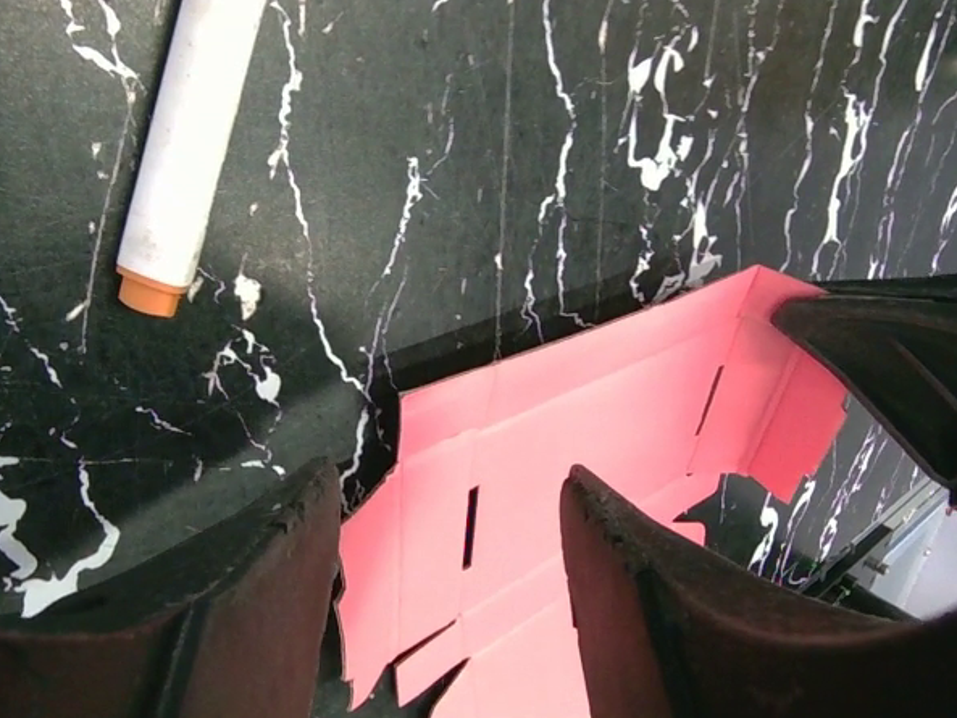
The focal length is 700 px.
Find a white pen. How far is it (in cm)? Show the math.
Position in the image: (186, 144)
Edge pixels: (147, 137), (225, 157)
Size in the image = sqrt((225 - 147)^2 + (157 - 137)^2) = 81 px
Actual size: about 1.3 cm
Distance from the camera = focal length * actual size / size in the image = 700 * 1.3 / 81 = 11.2 cm
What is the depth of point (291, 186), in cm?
14.0
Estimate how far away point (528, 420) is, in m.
0.209
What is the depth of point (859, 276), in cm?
34.2
